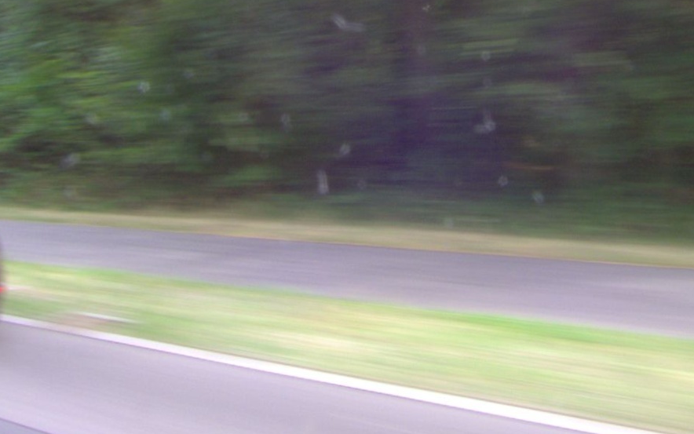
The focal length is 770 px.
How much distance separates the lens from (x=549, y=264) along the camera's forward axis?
936 centimetres

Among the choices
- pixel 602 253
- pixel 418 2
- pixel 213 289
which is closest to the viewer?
pixel 213 289

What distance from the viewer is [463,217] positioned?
1300 cm

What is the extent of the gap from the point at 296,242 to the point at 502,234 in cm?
320

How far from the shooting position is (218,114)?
51.2 feet

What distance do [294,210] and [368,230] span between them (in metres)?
2.76

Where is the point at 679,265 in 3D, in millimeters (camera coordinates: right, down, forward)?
(3920, 559, 8815)

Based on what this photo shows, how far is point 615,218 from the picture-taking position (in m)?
11.4

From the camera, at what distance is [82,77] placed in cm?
1918

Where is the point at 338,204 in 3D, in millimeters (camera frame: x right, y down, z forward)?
(-132, -240, 14906)

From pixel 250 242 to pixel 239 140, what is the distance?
547cm

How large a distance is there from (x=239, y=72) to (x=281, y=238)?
13.9ft

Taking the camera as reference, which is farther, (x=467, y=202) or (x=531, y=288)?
(x=467, y=202)

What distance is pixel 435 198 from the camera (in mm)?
13452

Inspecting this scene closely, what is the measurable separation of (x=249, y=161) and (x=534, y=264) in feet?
29.3

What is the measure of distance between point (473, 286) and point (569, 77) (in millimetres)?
5857

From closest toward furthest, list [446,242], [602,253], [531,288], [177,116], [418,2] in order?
[531,288]
[602,253]
[446,242]
[177,116]
[418,2]

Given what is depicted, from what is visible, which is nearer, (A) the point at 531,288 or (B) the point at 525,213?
(A) the point at 531,288

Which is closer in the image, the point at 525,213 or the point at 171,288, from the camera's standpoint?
the point at 171,288

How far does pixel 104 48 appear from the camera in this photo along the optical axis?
19769mm

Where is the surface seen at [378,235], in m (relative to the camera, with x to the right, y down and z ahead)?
(0.53, 0.27, 12.38)

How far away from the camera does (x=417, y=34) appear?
17955 millimetres

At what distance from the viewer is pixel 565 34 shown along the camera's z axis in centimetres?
1140
